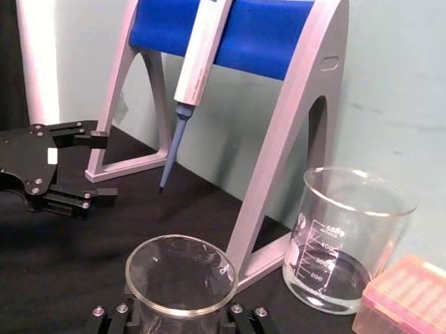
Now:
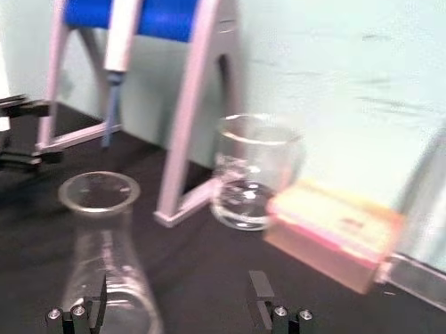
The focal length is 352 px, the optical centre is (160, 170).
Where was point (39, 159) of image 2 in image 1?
[91, 202]
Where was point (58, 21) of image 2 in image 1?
[122, 44]
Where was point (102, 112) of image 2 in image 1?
[156, 140]
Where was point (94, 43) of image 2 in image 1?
[156, 65]
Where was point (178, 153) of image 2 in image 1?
[252, 207]
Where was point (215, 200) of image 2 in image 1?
[290, 268]
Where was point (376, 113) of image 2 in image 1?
out of view
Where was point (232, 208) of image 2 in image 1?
[313, 284]
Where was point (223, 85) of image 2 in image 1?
[310, 130]
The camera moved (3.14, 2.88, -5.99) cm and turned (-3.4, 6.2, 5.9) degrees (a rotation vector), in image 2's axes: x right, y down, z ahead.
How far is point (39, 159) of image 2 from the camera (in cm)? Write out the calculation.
In image 1: (91, 202)
Lens distortion: small
Without the rotation = (91, 202) rotated by (3.4, -6.2, -5.9) degrees = (54, 191)
Parallax in y = 191 - 159 = 32 px
Pixels from centre = 191 - 170 = 21 px
Depth = (focal length * move down - pixels from centre * move ahead) / parallax = (352 * 2.88 - 21 * (-5.99)) / 32 = (1013.76 - (-125.79)) / 32 = 1139.55 / 32 = 35.6 cm
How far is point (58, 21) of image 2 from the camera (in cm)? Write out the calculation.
In image 1: (122, 44)
Lens distortion: small
Without the rotation = (122, 44) rotated by (3.4, -6.2, -5.9) degrees = (67, 24)
Parallax in x = 67 - 58 = 9 px, too small to triangulate
Estimated depth ~ 52.1 cm
